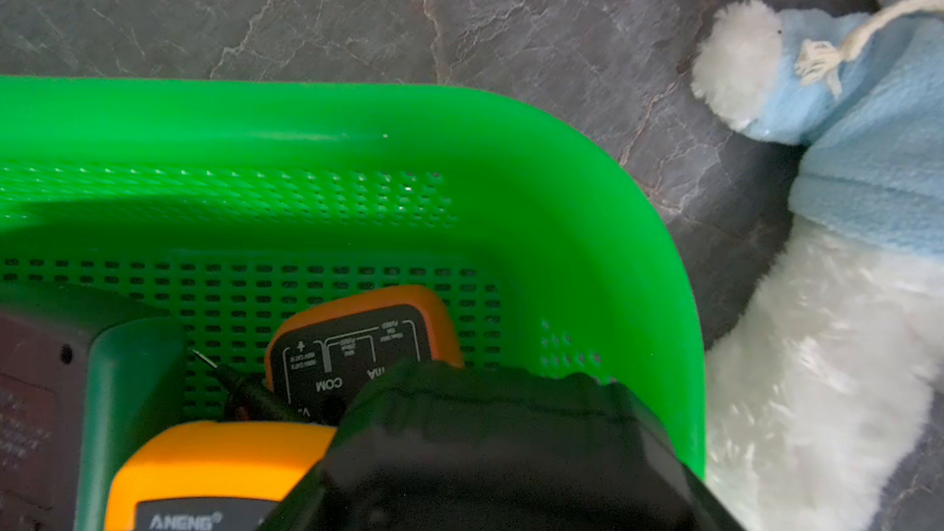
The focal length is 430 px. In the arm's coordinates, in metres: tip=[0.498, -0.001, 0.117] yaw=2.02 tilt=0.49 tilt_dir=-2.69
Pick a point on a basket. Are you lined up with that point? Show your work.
Basket: pixel (582, 194)
Going straight down, the gripper lands at: (511, 359)
Offset right in the picture ≈ 0.017 m
Offset up in the picture ≈ 0.060 m
Picture right, in the arm's axes = (cos(yaw), sin(yaw)) = (cos(2.02), sin(2.02)) = (-0.434, 0.901)
Picture up, in the arm's axes = (-sin(yaw), cos(yaw)) = (-0.901, -0.434)
Move = offset right * picture right + offset up * picture up = 0.017 * (-0.434, 0.901) + 0.060 * (-0.901, -0.434) = (-0.061, -0.011) m
Target = tip + move = (0.498, -0.001) + (-0.061, -0.011) = (0.437, -0.012) m
Distance to move = sqrt((-0.061)^2 + (-0.011)^2) = 0.062 m
Lined up (within 0.02 m)? 0.062 >= 0.02, so no
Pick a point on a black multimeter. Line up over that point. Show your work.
Black multimeter: pixel (344, 362)
Going straight down, the gripper lands at: (511, 359)
Offset right in the picture ≈ -0.064 m
Offset up in the picture ≈ 0.006 m
Picture right, in the arm's axes = (cos(yaw), sin(yaw)) = (cos(2.02), sin(2.02)) = (-0.434, 0.901)
Picture up, in the arm's axes = (-sin(yaw), cos(yaw)) = (-0.901, -0.434)
Move = offset right * picture right + offset up * picture up = -0.064 * (-0.434, 0.901) + 0.006 * (-0.901, -0.434) = (0.022, -0.060) m
Target = tip + move = (0.498, -0.001) + (0.022, -0.060) = (0.520, -0.061) m
Distance to move = sqrt(0.022^2 + (-0.060)^2) = 0.064 m
Lined up before the move (within 0.02 m)? 0.064 >= 0.02, so no
